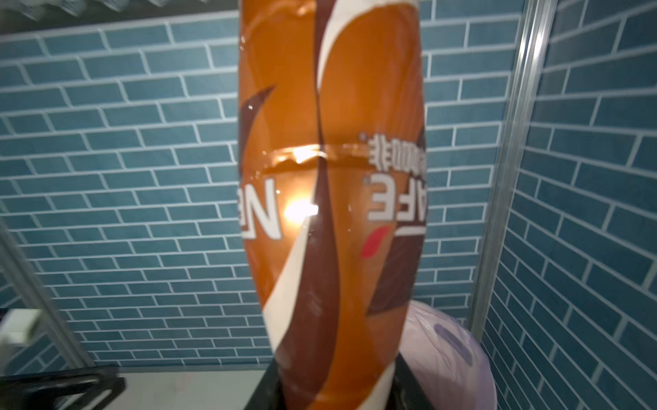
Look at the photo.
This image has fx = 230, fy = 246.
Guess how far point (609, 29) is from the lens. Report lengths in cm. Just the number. 32.3
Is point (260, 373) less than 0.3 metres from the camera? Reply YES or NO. NO.
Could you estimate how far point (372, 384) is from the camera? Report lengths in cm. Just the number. 6.0
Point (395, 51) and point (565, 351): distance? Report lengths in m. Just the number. 0.581
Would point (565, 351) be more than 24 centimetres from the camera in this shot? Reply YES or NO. YES.
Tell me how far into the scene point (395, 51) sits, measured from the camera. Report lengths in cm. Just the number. 5.5
